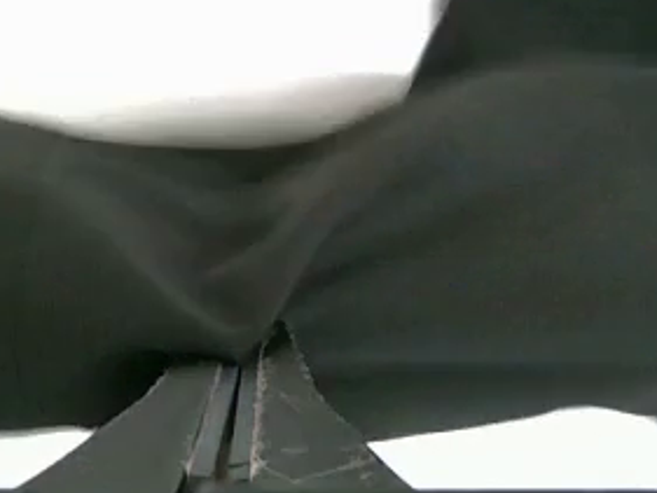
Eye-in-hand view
Measured from the camera, the closer of point (272, 346) and point (141, 143) is point (272, 346).
Point (284, 442) lies at roughly 92 mm from the camera.
Point (272, 346) lies at a distance from point (141, 143) of about 226 mm.
